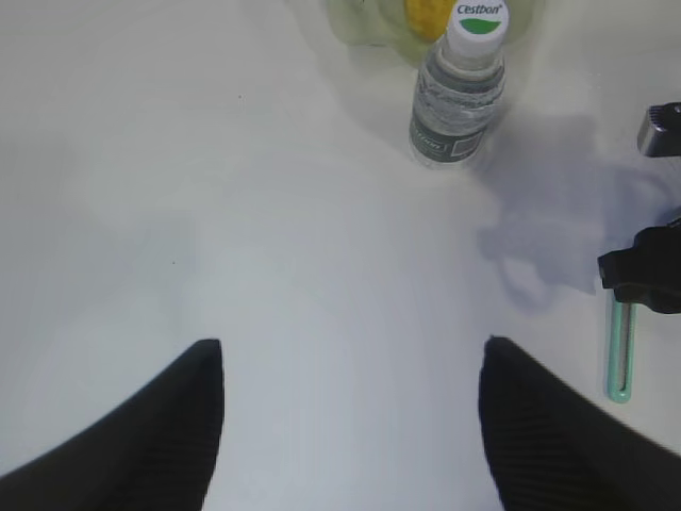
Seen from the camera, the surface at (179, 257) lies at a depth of 45.9 centimeters.
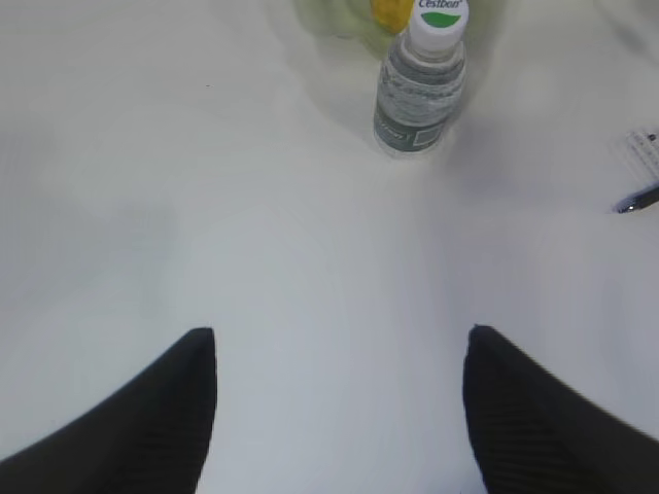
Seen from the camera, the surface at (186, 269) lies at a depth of 44.4 centimeters.
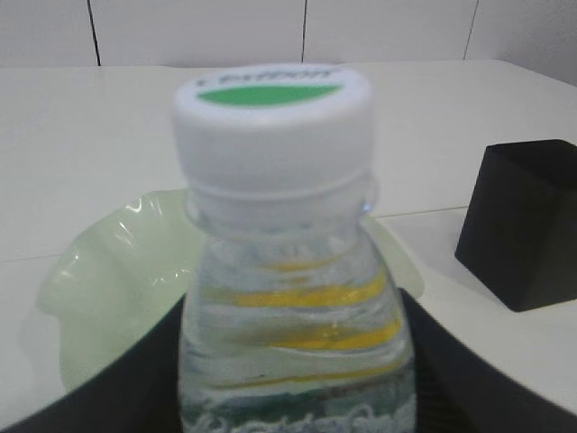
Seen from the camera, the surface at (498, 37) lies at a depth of 104.8 centimeters.
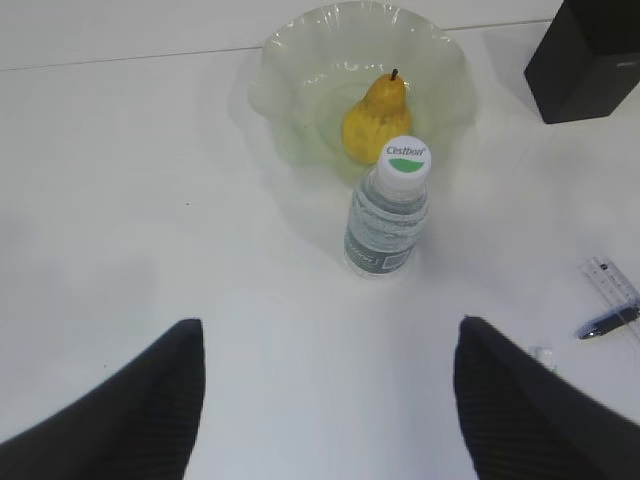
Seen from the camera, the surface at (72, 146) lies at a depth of 51.0 centimeters.
